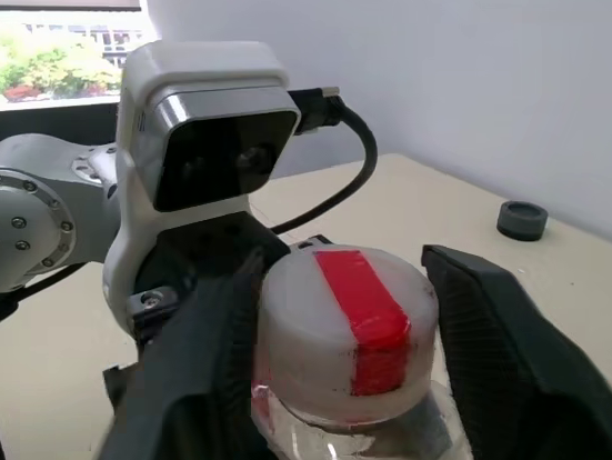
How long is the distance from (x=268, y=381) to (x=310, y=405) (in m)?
0.012

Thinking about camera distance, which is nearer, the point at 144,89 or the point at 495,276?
the point at 495,276

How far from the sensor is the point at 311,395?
0.282 ft

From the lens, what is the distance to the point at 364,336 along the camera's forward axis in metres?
0.080

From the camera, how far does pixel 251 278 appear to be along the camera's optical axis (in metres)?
0.084

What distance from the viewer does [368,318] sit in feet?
0.271

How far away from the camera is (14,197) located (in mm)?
178

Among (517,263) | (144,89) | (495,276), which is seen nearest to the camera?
(495,276)

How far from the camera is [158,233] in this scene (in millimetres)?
145

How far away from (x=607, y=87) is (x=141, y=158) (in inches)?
27.19

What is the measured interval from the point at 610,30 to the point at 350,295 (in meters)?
0.693

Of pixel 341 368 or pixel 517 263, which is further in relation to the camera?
pixel 517 263

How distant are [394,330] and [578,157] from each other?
706 mm

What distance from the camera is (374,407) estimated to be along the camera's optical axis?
0.086 metres

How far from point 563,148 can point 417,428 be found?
2.303ft

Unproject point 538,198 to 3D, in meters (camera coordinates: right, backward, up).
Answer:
(0.378, -0.719, 0.051)

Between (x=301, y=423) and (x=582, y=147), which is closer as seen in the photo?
(x=301, y=423)

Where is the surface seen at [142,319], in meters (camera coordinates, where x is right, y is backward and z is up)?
(-0.045, -0.121, -0.025)

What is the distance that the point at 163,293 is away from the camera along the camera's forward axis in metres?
0.130

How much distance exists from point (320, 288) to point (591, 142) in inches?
27.40

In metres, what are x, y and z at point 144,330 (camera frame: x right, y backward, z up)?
(-0.044, -0.120, -0.028)

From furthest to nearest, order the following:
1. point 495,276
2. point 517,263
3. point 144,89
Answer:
point 517,263 > point 144,89 > point 495,276

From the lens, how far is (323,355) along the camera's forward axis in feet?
0.265
